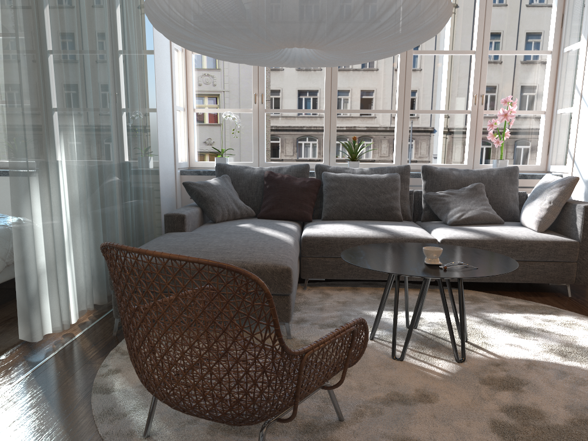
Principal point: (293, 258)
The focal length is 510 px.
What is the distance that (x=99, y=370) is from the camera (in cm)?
229

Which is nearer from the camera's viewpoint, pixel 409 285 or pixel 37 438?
pixel 37 438

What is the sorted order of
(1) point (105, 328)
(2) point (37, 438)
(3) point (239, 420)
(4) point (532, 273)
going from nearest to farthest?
(3) point (239, 420) → (2) point (37, 438) → (1) point (105, 328) → (4) point (532, 273)

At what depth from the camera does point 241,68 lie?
194 feet

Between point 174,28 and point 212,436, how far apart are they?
1.74 metres

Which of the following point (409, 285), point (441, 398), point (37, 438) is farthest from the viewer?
point (409, 285)

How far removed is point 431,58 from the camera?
53.4 metres

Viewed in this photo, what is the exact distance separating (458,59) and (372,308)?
176 feet

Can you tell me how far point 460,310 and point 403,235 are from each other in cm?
122

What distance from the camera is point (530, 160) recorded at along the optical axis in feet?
160

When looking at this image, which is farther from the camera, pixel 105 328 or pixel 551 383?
pixel 105 328

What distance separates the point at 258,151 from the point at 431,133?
2101 inches

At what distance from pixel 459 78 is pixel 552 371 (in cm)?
5395

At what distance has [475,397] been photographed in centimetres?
205

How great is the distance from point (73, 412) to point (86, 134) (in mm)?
1551

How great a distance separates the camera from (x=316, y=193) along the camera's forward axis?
167 inches

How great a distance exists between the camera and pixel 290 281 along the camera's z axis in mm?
2606

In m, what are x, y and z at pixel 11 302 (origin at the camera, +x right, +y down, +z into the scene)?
(-1.18, 0.18, 2.13)

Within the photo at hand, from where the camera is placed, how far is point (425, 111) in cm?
480

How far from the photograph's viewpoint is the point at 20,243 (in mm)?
2183

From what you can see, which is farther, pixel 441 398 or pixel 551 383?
pixel 551 383

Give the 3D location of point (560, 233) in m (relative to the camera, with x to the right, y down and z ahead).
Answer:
(1.96, -0.19, 3.74)

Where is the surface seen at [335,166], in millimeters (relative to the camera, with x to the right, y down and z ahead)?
(356, -797, 4406)
